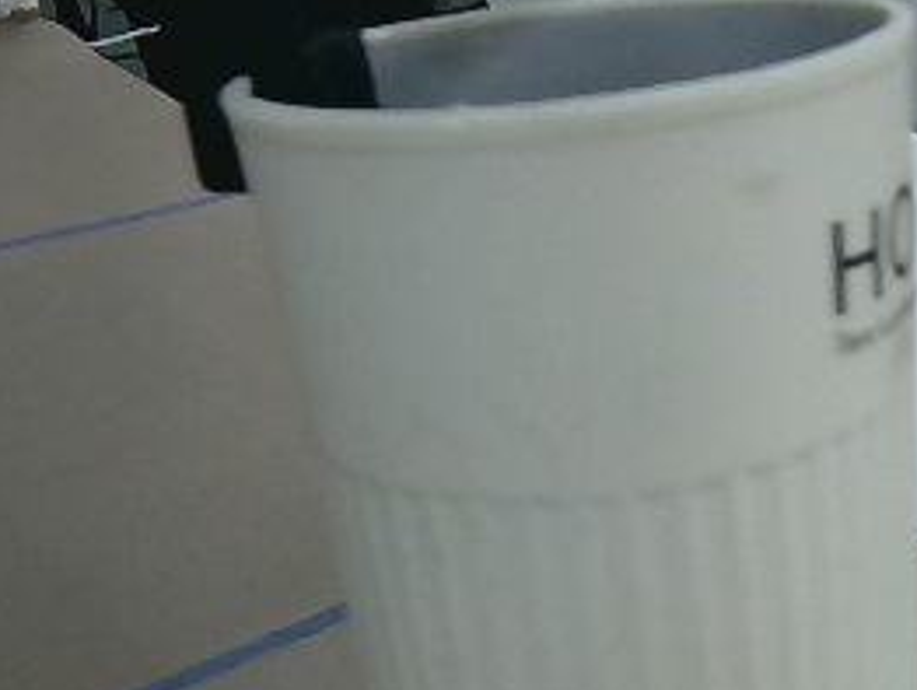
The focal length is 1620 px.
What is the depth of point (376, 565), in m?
0.246
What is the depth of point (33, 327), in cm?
85.6
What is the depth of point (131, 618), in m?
0.657
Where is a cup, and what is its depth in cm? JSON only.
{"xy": [596, 274], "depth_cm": 21.1}
